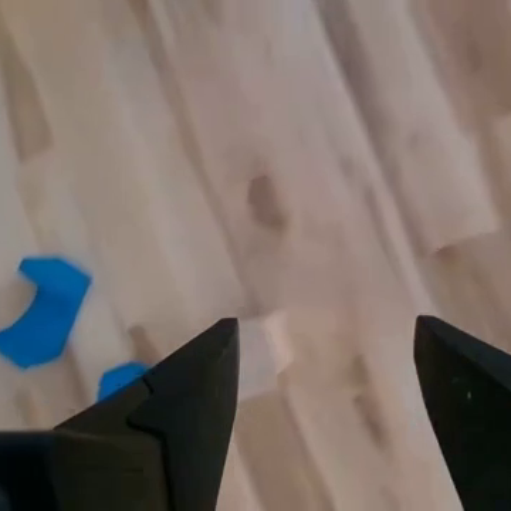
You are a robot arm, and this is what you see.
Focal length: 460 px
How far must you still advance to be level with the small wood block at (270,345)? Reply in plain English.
The approach depth from the fingertips to the small wood block at (270,345) is about 10.4 cm.
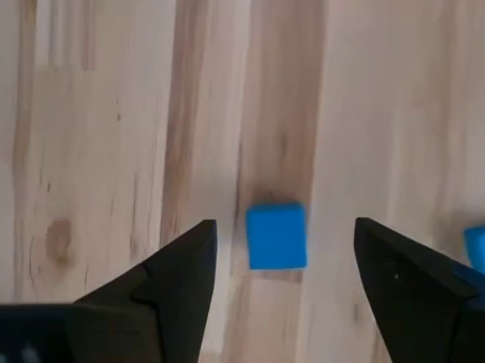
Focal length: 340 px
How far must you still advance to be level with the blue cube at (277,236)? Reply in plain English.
The approach depth from the fingertips to the blue cube at (277,236) is about 5.6 cm.
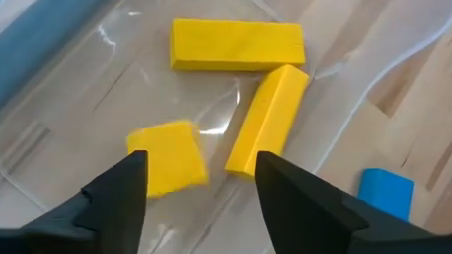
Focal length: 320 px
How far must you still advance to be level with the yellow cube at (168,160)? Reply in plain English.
The approach depth from the fingertips to the yellow cube at (168,160) is about 3.3 cm.
